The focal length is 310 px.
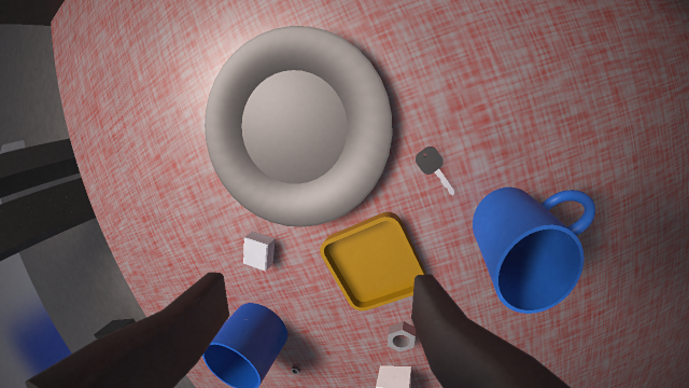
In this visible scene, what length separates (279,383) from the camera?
428 mm

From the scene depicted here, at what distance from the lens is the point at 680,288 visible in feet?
0.777

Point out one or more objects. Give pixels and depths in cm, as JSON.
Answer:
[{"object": "plate", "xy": [298, 126], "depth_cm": 30.5}, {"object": "mug", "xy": [537, 254], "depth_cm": 25.0}, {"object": "nut", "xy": [402, 342], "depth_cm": 34.3}, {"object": "key", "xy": [433, 165], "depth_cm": 28.5}, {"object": "cube", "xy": [394, 377], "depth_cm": 34.3}, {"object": "block", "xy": [258, 250], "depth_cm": 33.5}]

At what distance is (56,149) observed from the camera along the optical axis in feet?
3.275

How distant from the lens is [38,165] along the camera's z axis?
35.05 inches

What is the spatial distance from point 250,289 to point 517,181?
13.56 inches

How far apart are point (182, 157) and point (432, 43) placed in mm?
319

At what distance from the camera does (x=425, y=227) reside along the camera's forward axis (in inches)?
12.07

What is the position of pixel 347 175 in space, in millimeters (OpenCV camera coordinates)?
(3, -18, 300)

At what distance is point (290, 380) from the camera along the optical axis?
0.420 m

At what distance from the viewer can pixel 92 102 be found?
37.7cm

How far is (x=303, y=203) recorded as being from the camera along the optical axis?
12.55 inches

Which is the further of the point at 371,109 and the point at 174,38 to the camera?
the point at 174,38

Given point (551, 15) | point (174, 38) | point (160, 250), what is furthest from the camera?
point (160, 250)

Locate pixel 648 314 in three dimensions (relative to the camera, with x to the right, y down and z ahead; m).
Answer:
(0.431, 0.170, 0.260)

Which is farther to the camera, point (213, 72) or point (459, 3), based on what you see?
point (213, 72)

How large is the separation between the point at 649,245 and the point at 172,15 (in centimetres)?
66.7

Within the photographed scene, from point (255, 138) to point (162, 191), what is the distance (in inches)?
6.99
